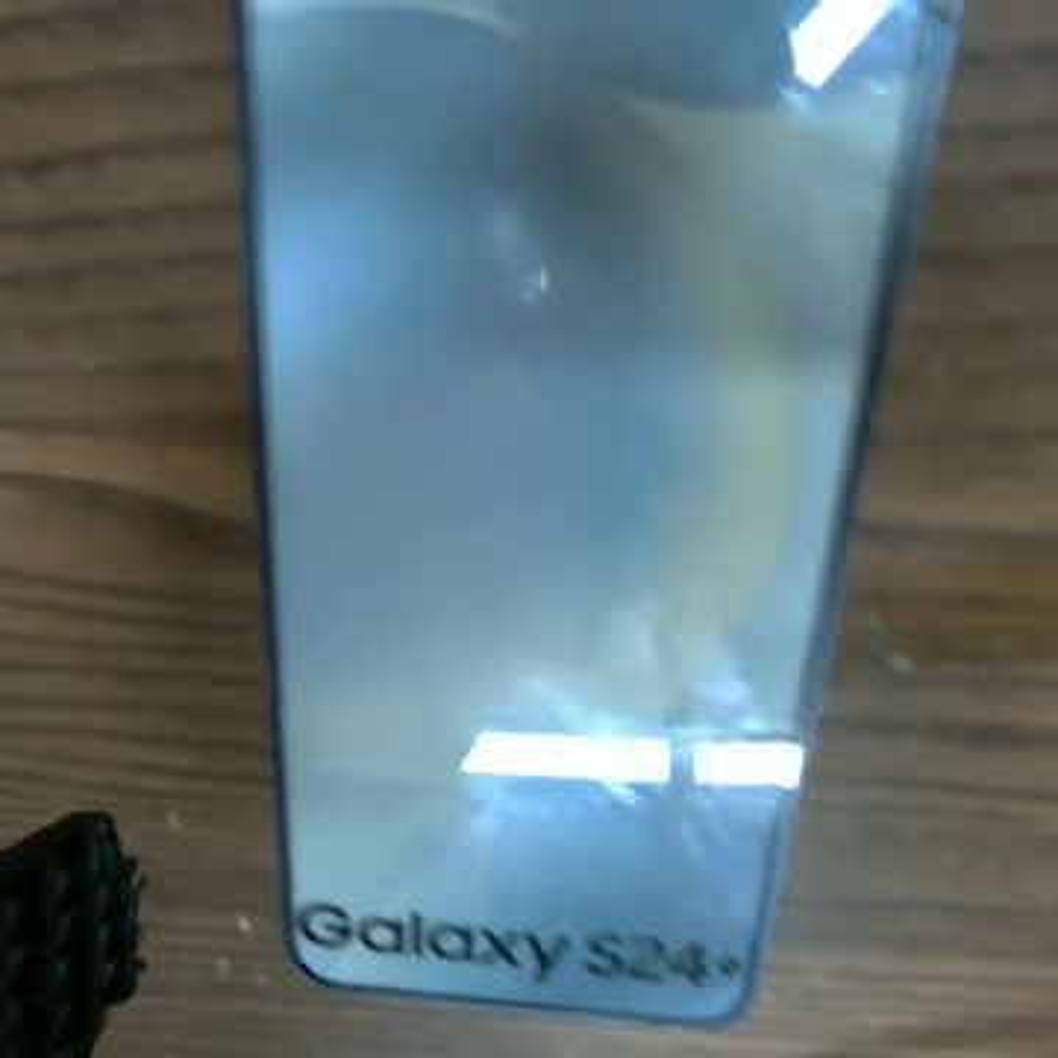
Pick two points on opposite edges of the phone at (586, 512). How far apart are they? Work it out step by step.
Real size ≈ 7.5 cm
Edge pixels: (260, 512), (850, 512)
Size in the image = 850 − 260 = 590 px
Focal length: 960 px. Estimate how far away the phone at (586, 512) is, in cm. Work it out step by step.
Distance from the camera = focal length × real size / size in the image = 960 × 7.5 / 590 = 12.2 cm
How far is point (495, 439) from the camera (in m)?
0.117
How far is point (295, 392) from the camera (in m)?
0.117
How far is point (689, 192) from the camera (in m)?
0.106
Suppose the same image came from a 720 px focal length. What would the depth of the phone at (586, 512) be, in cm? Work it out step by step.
Distance from the camera = focal length × real size / size in the image = 720 × 7.5 / 590 = 9.2 cm
